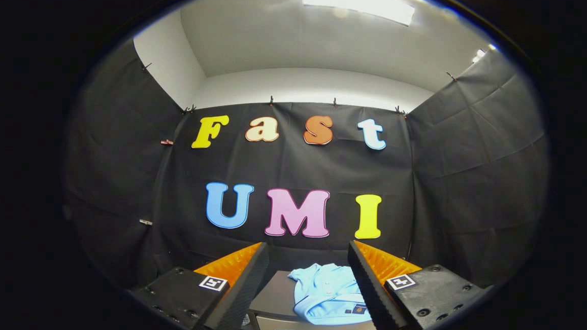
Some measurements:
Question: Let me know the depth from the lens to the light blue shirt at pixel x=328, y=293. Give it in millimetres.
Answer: 273

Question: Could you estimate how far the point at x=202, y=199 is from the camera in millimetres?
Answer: 920

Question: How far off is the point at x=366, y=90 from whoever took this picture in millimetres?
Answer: 1581

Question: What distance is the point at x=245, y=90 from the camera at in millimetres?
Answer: 1663

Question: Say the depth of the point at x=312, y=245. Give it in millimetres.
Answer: 771

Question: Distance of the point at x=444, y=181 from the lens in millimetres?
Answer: 642

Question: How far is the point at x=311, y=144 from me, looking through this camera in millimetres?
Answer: 1057

